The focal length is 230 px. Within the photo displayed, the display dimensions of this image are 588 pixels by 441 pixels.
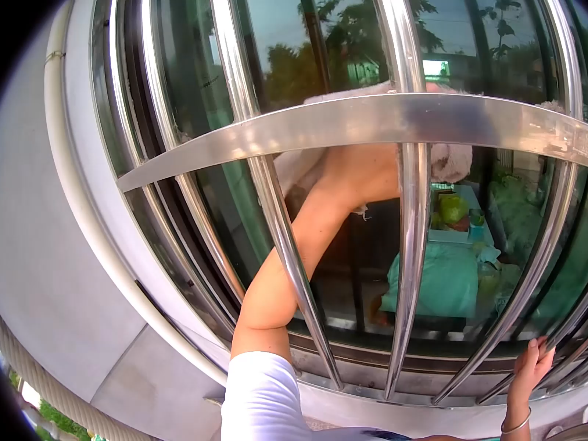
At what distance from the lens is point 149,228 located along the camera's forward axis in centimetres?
51.8

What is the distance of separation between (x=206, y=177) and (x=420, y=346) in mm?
747

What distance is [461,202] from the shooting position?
5.246ft

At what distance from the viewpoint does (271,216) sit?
8.16 inches

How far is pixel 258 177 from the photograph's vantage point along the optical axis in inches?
7.46

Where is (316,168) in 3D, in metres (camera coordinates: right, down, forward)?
(0.026, -0.062, 0.264)

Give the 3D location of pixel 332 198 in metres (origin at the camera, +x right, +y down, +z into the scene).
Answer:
(0.039, -0.023, 0.231)

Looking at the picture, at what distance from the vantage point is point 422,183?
5.15 inches

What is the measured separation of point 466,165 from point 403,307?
0.501ft

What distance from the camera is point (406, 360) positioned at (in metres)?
0.437

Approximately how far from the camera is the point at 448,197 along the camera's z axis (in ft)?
5.491

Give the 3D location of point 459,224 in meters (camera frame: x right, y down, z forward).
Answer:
(1.388, 0.013, 1.542)

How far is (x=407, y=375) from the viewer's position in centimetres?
42.4

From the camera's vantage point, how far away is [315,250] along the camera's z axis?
252mm
